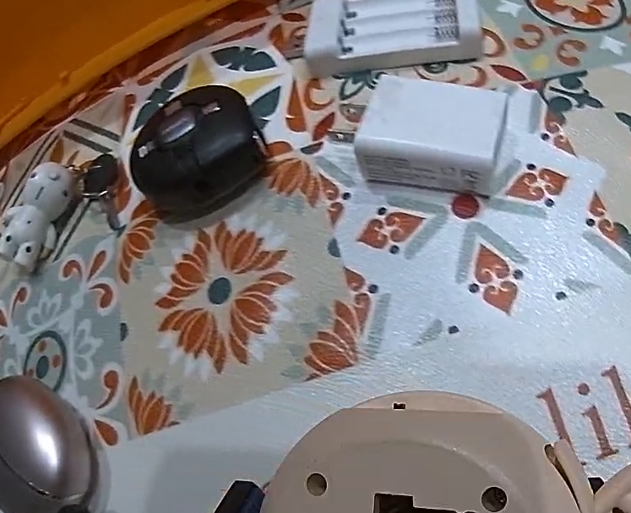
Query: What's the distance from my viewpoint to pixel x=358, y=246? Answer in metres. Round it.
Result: about 0.18 m
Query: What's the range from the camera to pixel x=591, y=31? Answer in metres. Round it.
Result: about 0.20 m
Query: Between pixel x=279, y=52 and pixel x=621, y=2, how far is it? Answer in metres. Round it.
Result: about 0.17 m
